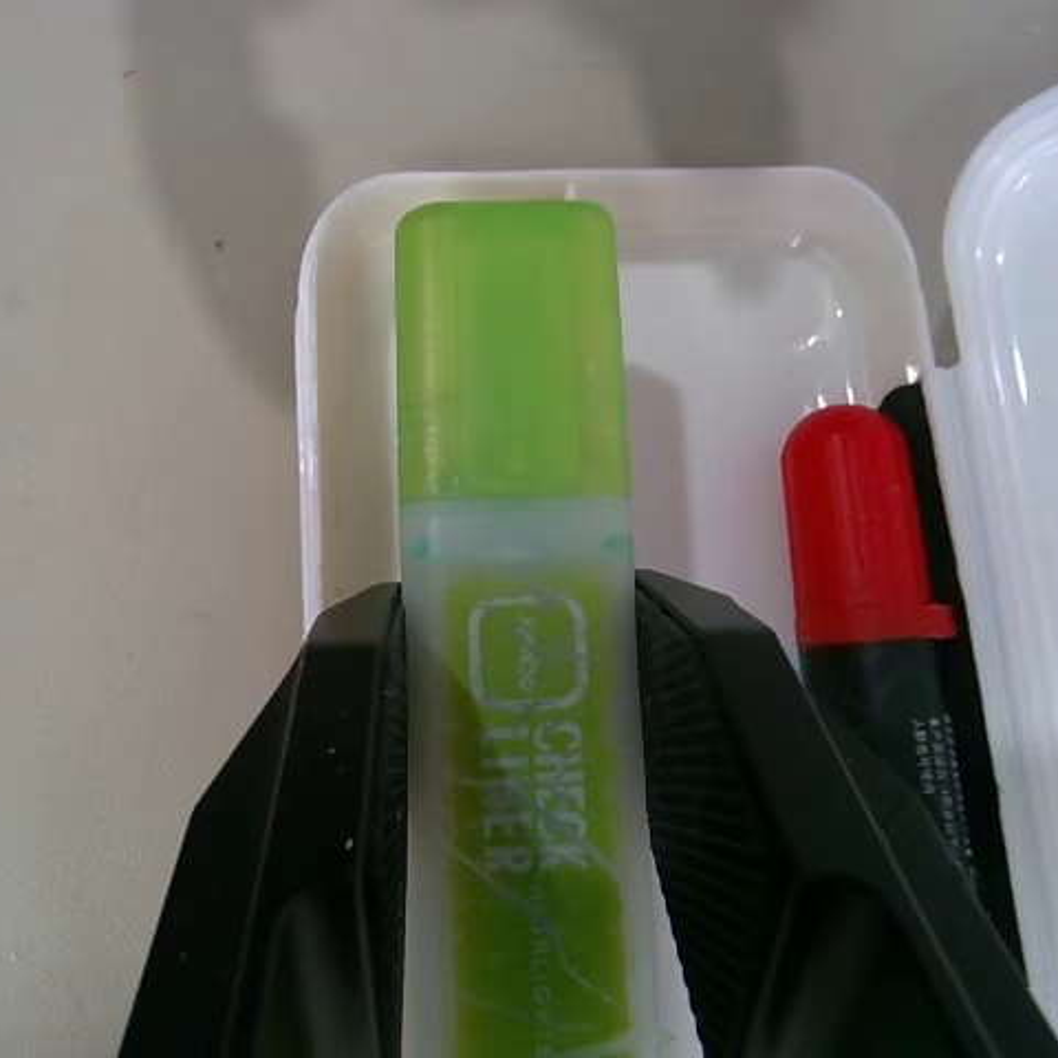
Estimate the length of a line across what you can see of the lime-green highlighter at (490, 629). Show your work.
Real span ≈ 2.3 cm
Opposite edges: (406, 631), (633, 628)
Apparent span = √((633 − 406)² + (631 − 628)²) = 227 px
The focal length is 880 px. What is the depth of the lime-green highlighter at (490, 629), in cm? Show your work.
Distance = focal length × real span ÷ apparent span = 880 × 2.3 ÷ 227 = 8.9 cm
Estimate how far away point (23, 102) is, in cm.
14.0
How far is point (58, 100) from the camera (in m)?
0.141
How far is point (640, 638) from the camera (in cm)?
9.0
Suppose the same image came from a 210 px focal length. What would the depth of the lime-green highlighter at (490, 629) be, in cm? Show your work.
Distance = focal length × real span ÷ apparent span = 210 × 2.3 ÷ 227 = 2.1 cm
